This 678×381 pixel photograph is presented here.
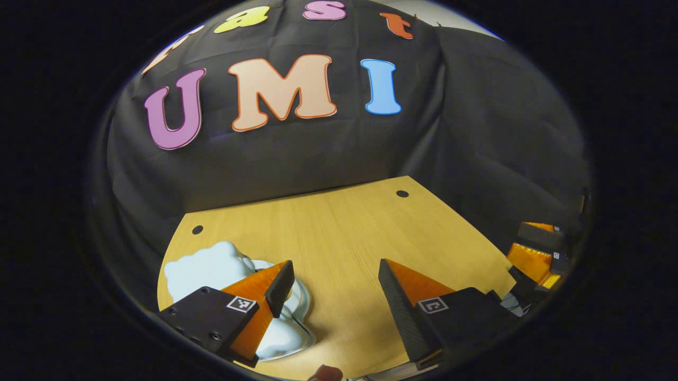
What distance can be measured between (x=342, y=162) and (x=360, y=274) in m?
0.44

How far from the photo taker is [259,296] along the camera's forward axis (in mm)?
79

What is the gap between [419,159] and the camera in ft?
2.48

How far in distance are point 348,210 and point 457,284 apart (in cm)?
43.0

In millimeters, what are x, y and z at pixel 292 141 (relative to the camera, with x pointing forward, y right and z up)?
(530, -155, 200)

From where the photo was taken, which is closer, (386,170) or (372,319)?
(372,319)

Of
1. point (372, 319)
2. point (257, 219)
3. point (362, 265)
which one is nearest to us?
point (372, 319)

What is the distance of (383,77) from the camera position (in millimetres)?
476

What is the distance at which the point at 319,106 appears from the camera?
0.48m

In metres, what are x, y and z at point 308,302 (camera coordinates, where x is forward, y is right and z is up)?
(0.256, -0.058, -0.236)

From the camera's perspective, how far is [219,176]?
51.6 centimetres

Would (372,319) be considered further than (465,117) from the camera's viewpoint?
No

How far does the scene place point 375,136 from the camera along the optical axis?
0.60m

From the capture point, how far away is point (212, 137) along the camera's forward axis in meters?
0.43

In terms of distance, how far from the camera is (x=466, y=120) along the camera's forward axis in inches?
22.32

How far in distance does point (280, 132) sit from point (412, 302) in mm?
572

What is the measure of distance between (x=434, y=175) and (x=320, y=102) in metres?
0.71

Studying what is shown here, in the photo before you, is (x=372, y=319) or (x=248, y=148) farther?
(x=248, y=148)

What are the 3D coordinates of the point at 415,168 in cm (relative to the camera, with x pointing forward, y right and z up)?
(77.4, 37.8, 14.0)

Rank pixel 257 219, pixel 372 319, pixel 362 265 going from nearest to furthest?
1. pixel 372 319
2. pixel 362 265
3. pixel 257 219

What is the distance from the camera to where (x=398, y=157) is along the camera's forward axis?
69.2 centimetres

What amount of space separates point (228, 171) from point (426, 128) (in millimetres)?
889

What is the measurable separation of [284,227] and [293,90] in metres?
0.50
